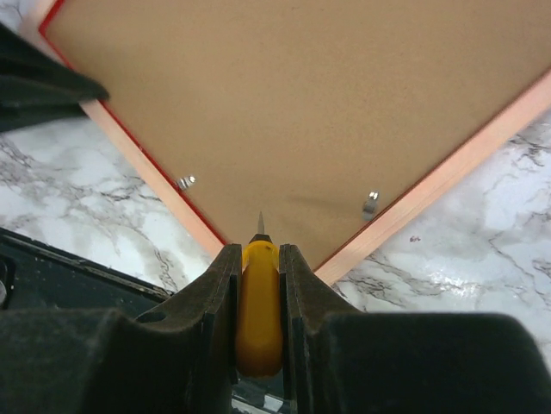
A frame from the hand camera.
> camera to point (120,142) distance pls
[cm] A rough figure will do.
That's 28cm.
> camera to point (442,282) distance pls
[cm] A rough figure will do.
That's 25cm.
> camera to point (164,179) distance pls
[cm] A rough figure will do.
That's 28cm.
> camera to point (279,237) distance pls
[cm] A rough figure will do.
That's 26cm.
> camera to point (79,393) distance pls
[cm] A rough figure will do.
That's 3cm.
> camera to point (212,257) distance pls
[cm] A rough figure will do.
That's 29cm.
